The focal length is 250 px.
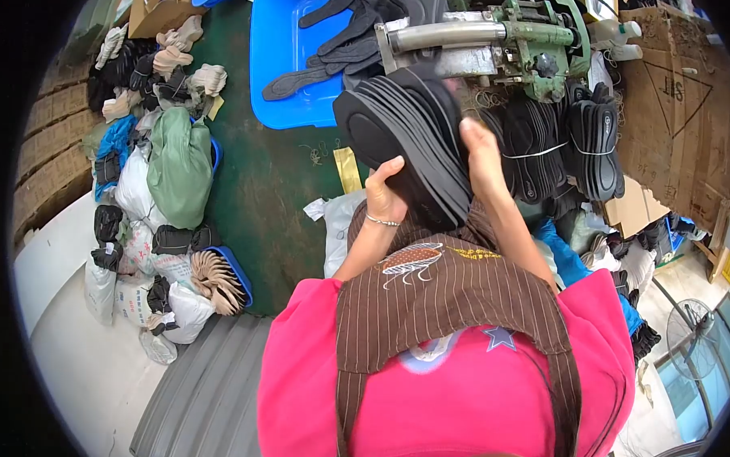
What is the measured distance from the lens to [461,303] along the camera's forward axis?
0.197 m

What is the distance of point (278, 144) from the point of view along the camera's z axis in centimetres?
136.2

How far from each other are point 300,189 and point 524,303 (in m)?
1.412

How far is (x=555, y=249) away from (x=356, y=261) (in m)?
1.189

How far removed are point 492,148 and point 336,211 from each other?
3.538 feet

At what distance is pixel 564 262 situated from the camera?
0.926 meters

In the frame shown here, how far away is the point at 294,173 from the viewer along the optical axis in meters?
1.432

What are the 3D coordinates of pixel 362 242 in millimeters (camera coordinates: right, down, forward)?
(-4, 21, 362)

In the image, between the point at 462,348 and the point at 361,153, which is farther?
the point at 361,153

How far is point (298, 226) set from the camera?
159.2cm

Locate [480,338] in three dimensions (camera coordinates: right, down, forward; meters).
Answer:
(0.102, 0.101, 0.191)

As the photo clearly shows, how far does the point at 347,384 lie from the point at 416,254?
174 mm

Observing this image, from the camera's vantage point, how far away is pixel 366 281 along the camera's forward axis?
0.275m

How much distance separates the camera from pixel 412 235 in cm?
40.2

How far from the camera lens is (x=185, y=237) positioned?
1521 mm

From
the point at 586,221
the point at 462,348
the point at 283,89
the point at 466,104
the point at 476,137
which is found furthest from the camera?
the point at 586,221

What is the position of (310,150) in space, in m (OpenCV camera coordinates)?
(-0.315, -0.435, 1.330)

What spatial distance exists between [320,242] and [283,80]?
1101mm

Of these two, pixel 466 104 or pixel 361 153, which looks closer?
pixel 361 153

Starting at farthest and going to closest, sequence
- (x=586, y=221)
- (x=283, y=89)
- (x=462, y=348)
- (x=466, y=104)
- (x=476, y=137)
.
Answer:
(x=586, y=221)
(x=283, y=89)
(x=466, y=104)
(x=476, y=137)
(x=462, y=348)

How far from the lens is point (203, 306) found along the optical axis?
5.479 ft

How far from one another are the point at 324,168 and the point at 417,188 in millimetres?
1153

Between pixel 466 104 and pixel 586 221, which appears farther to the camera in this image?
pixel 586 221
